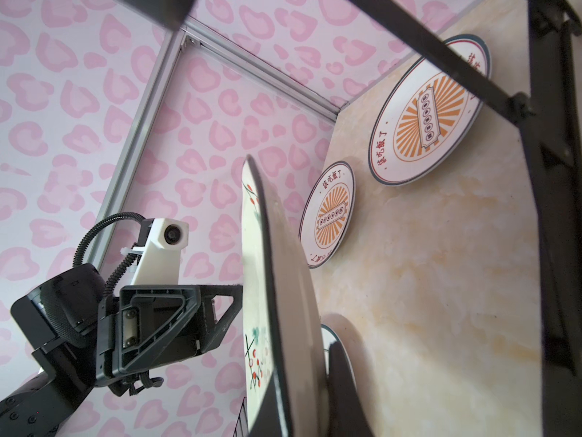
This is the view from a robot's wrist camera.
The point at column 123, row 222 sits 53.4 centimetres from the camera.
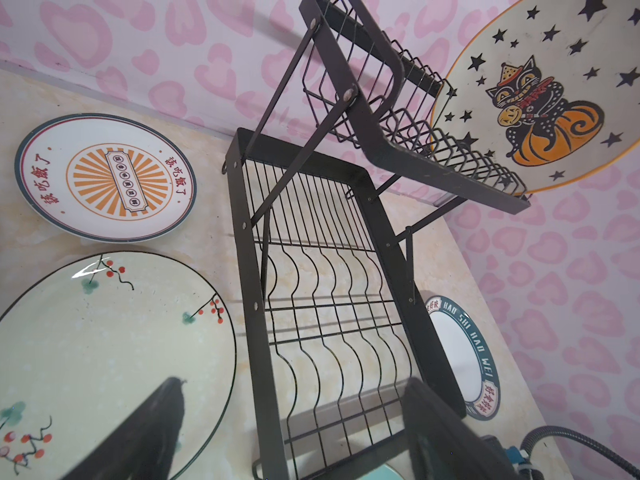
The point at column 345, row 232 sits 51.6 centimetres from the camera.
